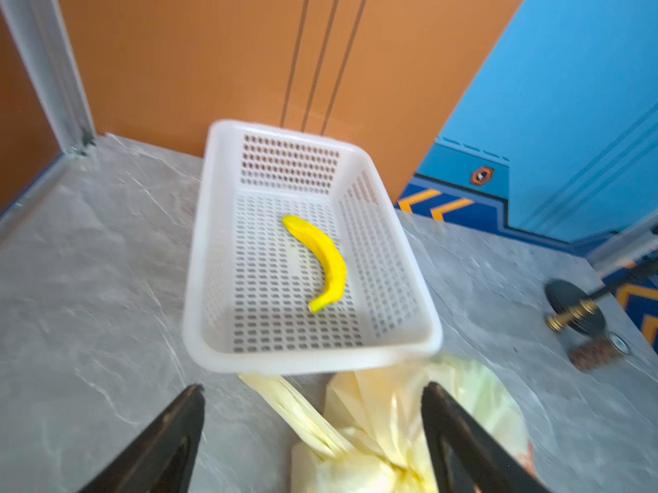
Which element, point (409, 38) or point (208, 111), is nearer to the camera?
point (409, 38)

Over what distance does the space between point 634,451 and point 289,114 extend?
28.20 inches

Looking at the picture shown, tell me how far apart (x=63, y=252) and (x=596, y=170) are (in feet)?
3.007

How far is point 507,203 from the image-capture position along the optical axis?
0.636 meters

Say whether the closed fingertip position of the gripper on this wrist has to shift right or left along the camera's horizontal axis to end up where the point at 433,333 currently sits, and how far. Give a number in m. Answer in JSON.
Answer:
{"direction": "right", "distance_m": 0.117}

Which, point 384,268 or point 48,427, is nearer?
point 48,427

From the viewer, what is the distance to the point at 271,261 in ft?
1.352

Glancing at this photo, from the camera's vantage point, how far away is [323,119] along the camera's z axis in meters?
0.480

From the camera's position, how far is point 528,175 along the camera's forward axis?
584 millimetres

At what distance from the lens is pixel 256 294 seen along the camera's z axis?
0.373 m

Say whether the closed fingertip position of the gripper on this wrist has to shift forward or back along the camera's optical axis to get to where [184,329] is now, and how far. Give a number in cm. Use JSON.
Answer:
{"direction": "forward", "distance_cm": 12.5}

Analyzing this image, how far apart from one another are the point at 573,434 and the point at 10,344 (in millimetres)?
699

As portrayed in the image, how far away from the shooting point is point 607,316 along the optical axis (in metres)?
0.620

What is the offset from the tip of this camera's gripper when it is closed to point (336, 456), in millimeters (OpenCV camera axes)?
(10, 116, 139)

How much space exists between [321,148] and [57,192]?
15.48 inches

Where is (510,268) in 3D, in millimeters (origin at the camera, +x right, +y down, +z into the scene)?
(387, 45, 611)

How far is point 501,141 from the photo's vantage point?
526 mm

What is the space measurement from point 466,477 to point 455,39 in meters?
0.491

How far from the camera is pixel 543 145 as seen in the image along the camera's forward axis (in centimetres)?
53.8

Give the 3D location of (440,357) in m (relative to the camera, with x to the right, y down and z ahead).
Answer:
(0.110, 0.104, 0.283)

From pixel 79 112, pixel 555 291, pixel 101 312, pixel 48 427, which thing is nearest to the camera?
pixel 48 427

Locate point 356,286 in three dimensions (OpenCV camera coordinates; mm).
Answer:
(41, 59, 432)

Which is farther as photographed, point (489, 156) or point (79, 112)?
point (489, 156)

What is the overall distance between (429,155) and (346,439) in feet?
1.550

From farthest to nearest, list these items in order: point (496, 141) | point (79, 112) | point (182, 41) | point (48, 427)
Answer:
point (496, 141), point (79, 112), point (182, 41), point (48, 427)

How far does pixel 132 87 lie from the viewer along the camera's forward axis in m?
0.425

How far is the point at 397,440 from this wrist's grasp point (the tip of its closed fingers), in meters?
0.174
